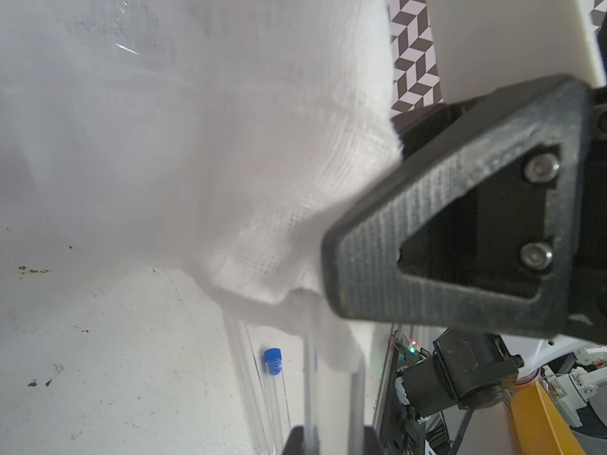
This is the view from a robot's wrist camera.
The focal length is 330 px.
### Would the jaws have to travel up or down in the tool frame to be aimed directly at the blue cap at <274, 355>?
down

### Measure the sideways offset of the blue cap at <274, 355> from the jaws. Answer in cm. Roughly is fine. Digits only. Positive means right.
-4

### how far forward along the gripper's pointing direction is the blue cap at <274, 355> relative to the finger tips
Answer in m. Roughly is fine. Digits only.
0.17

